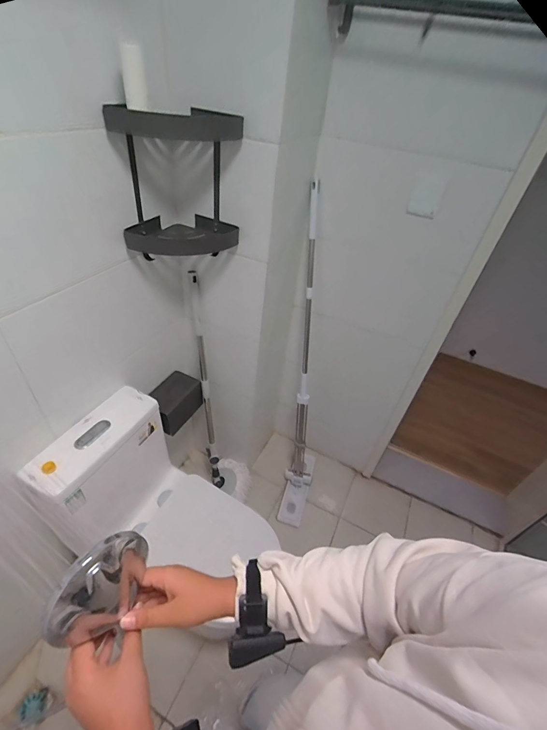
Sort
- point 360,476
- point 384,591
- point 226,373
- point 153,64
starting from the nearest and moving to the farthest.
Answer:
point 384,591
point 153,64
point 226,373
point 360,476

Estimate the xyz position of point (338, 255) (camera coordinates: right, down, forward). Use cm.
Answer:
(24.5, -41.2, 128.4)

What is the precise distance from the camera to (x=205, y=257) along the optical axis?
1.09 m

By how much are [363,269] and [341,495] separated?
1.24 metres

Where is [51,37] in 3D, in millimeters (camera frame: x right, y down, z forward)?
(-400, -591, 616)

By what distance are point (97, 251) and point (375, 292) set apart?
0.92 meters

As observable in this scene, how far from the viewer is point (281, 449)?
1.91 meters

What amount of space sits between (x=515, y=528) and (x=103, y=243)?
220.6 cm

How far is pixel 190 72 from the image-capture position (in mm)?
789

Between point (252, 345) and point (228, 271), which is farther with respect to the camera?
point (252, 345)

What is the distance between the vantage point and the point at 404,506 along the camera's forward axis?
1.85 m

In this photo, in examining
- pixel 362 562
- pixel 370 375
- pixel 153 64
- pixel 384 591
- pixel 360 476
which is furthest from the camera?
pixel 360 476

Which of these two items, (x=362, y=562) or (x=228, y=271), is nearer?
(x=362, y=562)

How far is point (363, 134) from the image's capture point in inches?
45.06

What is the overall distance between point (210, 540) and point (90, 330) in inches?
29.94

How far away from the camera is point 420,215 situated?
1040 mm

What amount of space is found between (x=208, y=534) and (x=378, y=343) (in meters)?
0.97

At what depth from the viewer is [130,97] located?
696mm

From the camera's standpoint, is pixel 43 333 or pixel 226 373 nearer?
pixel 43 333

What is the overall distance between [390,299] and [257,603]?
3.539 ft

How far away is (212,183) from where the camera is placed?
0.94m

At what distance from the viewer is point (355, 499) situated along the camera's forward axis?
187.7cm

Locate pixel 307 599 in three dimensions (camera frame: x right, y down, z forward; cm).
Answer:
(4.1, 28.9, 42.1)
